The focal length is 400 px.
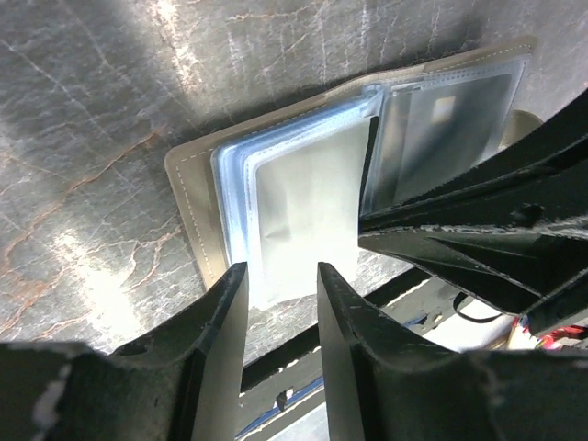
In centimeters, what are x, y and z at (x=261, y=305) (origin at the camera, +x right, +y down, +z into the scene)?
(-1.6, 4.1, 19.2)

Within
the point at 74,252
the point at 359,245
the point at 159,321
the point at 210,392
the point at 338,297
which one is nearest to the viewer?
the point at 210,392

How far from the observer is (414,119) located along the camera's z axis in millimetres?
165

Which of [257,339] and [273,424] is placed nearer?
[257,339]

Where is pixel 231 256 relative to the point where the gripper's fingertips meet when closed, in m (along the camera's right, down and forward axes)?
(-0.021, -0.004, 0.016)

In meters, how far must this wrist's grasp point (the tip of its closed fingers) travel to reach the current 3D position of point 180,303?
0.055

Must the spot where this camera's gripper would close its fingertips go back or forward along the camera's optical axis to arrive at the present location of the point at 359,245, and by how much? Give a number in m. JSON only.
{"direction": "forward", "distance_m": 0.045}

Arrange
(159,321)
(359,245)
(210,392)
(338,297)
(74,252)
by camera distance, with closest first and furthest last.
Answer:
(210,392)
(338,297)
(74,252)
(159,321)
(359,245)

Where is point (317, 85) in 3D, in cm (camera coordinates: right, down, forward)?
(0.8, -4.7, 13.9)

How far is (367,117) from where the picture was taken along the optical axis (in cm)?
15.1

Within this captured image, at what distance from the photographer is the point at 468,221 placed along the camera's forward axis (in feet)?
0.489

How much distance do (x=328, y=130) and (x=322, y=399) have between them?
0.958ft

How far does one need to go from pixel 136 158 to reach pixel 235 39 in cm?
4.5

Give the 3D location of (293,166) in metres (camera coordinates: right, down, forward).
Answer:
(0.000, -0.020, 0.146)

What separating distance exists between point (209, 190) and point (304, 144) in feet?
0.123

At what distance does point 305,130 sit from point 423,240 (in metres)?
0.073

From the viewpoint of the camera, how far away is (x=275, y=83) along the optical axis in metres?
0.129

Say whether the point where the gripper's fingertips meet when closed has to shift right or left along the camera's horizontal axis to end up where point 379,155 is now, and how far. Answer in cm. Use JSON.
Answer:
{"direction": "right", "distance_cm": 4.0}

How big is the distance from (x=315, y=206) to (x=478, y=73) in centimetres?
9.1

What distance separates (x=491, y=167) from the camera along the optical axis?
0.498 ft

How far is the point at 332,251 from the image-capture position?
18.9 centimetres

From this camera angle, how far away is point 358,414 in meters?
0.062

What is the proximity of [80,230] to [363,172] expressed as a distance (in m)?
0.108

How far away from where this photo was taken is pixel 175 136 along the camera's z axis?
0.122m

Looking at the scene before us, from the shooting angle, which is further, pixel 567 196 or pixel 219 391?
pixel 567 196

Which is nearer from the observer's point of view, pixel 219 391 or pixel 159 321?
pixel 219 391

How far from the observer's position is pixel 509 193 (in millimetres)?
141
